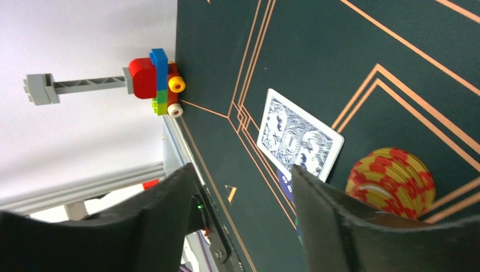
Input: What's the z-distance of the blue-backed card from the camera? A rough figure will do.
Output: 20 centimeters.
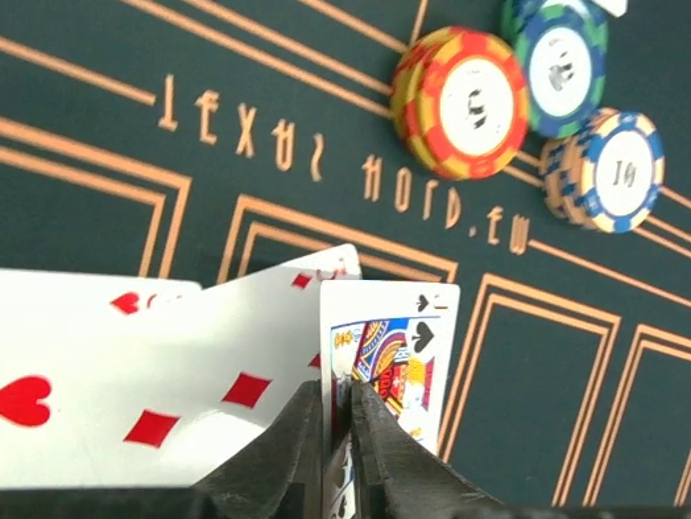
Input: What's the z-distance of the queen card at pixel (393,357) from the camera? A rough figure will do.
Output: 15 centimeters.
